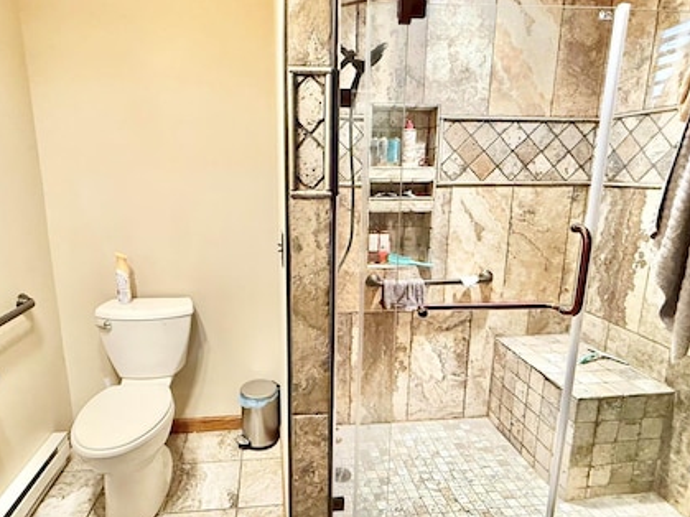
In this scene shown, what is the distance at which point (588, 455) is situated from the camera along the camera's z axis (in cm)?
188

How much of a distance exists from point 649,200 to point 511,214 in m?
0.55

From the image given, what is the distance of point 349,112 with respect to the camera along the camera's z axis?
149 cm

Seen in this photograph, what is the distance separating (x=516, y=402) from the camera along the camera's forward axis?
220 centimetres

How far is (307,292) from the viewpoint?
118cm

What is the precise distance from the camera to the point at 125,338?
188 centimetres

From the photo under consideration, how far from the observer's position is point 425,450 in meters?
2.18

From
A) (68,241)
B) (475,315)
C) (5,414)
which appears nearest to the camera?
(5,414)

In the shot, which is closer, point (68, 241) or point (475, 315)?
point (68, 241)

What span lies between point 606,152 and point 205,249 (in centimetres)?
167

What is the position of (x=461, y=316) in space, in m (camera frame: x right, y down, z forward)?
(0.60, 0.31, 2.33)

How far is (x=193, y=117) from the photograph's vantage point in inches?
75.6

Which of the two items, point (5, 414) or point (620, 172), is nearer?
point (5, 414)

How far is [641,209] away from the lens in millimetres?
2035

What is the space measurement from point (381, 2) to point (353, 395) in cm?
134

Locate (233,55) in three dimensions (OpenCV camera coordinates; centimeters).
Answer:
(-51, -91, 190)

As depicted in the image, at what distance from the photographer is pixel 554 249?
2.30 metres

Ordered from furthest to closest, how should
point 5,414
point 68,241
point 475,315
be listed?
point 475,315
point 68,241
point 5,414

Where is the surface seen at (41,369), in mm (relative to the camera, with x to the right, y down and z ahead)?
(-1368, 499, 1826)

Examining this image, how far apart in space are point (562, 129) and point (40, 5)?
243cm

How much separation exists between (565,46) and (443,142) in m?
0.71

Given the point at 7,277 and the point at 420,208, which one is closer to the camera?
the point at 7,277

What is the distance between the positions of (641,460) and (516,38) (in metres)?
1.94
